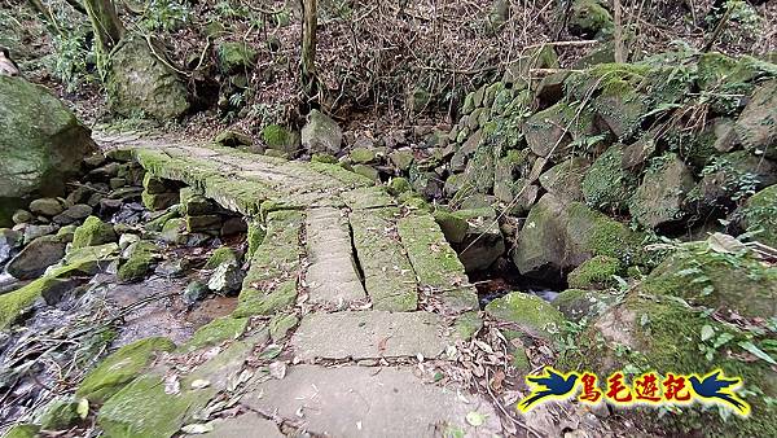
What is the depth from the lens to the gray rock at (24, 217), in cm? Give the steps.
Opposite edges: (12, 219), (33, 216)
Real size across the line of sight ~ 29.8 cm
Apparent size = sqrt((33 - 12)**2 + (219 - 216)**2) = 21 px
Focal length ~ 400 px
Distance = focal length * real size / apparent size = 400 * 29.8 / 21 = 567.6 cm
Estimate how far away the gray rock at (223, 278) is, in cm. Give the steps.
Opposite edges: (208, 278), (243, 278)
Real size across the line of sight ~ 30.2 cm
Apparent size = 243 - 208 = 35 px
Distance = focal length * real size / apparent size = 400 * 30.2 / 35 = 345.1 cm
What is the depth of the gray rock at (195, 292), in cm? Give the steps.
Opposite edges: (182, 292), (208, 292)
Real size across the line of sight ~ 22.0 cm
Apparent size = 208 - 182 = 26 px
Distance = focal length * real size / apparent size = 400 * 22.0 / 26 = 338.5 cm
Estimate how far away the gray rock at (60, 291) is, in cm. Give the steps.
Opposite edges: (47, 304), (76, 279)
Real size across the line of sight ~ 35.1 cm
Apparent size = sqrt((76 - 47)**2 + (304 - 279)**2) = 38 px
Distance = focal length * real size / apparent size = 400 * 35.1 / 38 = 369.5 cm
